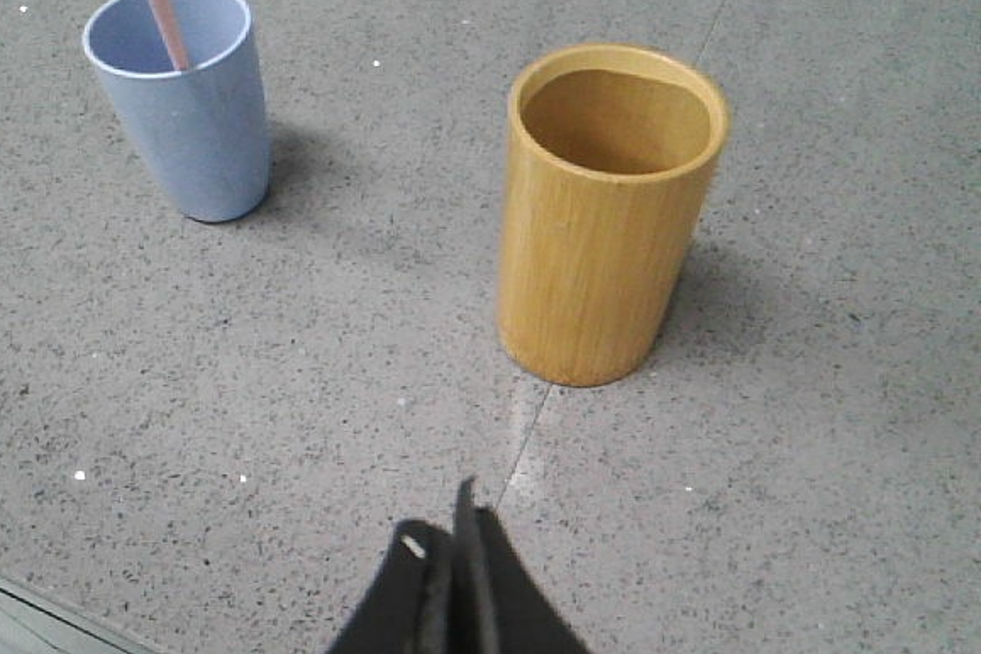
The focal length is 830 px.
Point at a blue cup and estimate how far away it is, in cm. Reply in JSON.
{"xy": [195, 121], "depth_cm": 39.4}
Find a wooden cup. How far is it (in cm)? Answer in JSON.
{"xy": [617, 126], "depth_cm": 35.7}
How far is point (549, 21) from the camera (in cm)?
57.2
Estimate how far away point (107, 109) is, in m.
0.529
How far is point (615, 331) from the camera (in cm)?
36.3
